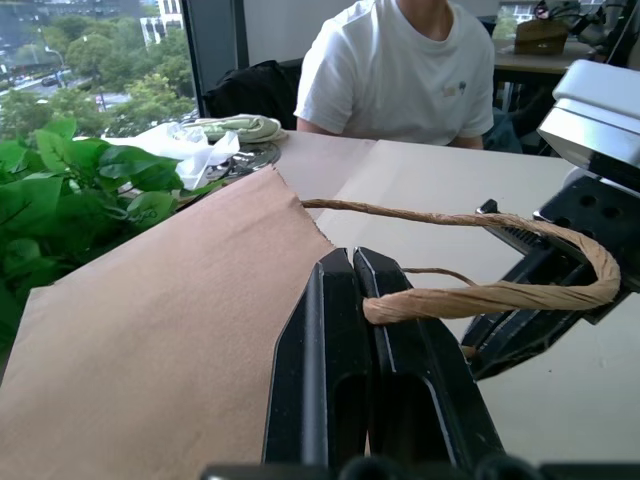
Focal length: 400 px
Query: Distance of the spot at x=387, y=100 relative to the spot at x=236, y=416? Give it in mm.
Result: The distance is about 858 millimetres.
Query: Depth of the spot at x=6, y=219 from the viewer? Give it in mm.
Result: 315 millimetres, roughly.
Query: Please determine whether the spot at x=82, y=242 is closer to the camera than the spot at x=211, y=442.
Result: no
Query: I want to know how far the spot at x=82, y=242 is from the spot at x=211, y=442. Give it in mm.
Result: About 335 millimetres.
